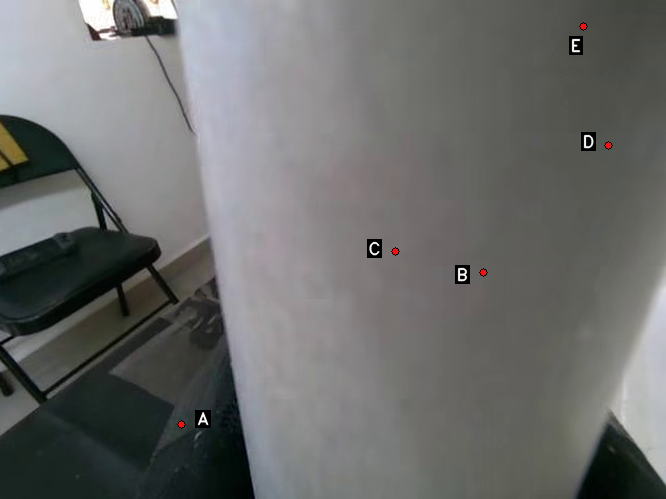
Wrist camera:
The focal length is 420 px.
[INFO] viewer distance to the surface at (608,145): 4.3 centimetres
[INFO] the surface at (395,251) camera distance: 4.8 centimetres
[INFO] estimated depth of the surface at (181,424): 6.3 centimetres
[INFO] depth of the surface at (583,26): 3.9 centimetres
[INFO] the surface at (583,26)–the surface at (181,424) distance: 7.0 centimetres
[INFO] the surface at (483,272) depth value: 4.8 centimetres
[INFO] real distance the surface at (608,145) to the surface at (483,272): 1.8 centimetres
